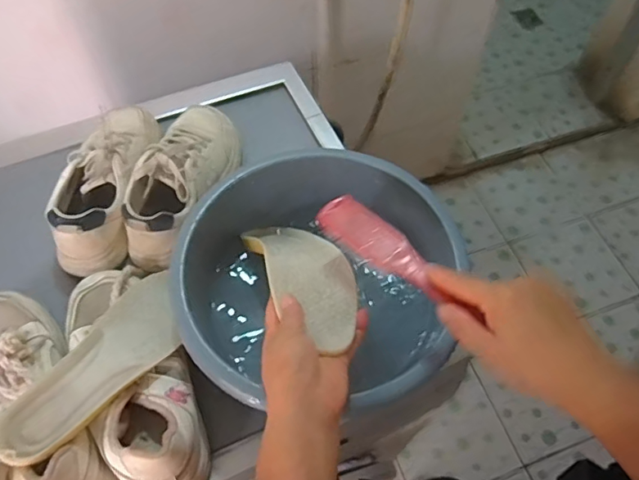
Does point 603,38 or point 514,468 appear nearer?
point 514,468

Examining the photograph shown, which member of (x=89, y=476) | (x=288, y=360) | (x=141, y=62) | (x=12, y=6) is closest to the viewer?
(x=288, y=360)

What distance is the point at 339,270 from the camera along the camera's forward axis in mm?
504

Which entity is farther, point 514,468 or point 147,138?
point 514,468

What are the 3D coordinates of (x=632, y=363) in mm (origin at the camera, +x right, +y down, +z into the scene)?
(925, 364, 1496)

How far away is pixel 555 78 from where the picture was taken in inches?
82.60

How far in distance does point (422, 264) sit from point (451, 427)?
3.437ft

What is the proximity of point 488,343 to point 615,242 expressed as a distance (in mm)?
1553

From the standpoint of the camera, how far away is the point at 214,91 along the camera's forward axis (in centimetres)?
81.3

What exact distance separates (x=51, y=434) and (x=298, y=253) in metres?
0.275

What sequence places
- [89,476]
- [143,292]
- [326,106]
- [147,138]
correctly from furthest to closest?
[326,106] → [147,138] → [143,292] → [89,476]

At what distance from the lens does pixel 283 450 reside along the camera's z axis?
0.374 meters

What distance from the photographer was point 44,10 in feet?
2.917

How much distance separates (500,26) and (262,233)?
1961 millimetres

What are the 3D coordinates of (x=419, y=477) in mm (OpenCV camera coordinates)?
(249, 593, 1271)

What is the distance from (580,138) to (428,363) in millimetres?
1699

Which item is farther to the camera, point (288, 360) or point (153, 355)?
point (153, 355)

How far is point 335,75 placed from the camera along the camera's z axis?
1.219 metres

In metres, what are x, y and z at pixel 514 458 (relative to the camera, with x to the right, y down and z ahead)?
(0.489, 0.548, 1.275)

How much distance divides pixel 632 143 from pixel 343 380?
1888 millimetres

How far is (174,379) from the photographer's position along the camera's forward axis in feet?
1.643

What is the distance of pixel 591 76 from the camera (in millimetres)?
2051

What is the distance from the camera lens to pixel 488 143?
1870mm
